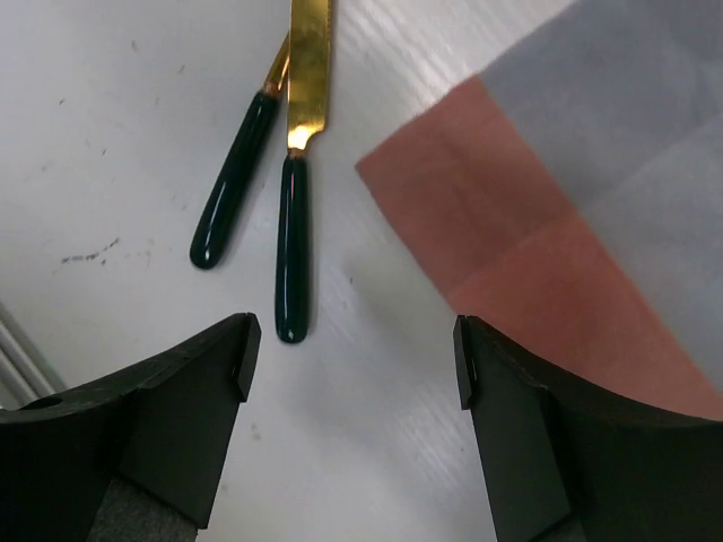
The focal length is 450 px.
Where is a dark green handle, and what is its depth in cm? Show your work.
Location: (215, 230)
Opposite edges: (200, 266), (266, 95)
Span in pixels = sqrt((266 - 200)^2 + (266 - 95)^2) = 183 px
Actual span ≈ 8.1 cm
Depth = focal length * actual span / span in pixels = 450 * 8.1 / 183 = 19.9 cm
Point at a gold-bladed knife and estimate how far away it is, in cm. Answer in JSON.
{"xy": [310, 33], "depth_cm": 17.4}
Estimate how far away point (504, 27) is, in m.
0.161
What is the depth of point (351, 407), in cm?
20.4
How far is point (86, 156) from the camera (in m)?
0.215
